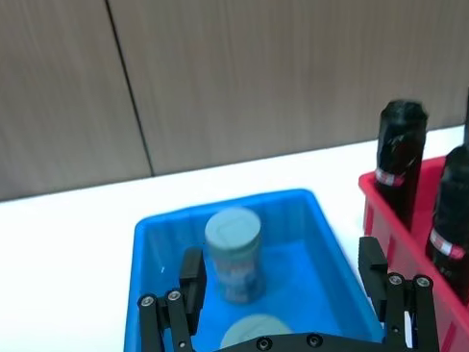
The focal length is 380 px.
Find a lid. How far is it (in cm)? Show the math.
Position in the image: (233, 230)
Endpoints: (205, 229), (259, 229)
Apparent size = 259 − 205 = 54 px
Real size ≈ 4.6 cm
Distance = focal length × real size / apparent size = 380 × 4.6 / 54 = 32.4 cm
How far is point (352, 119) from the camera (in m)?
0.56
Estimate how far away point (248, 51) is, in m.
0.47
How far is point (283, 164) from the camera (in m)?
0.55
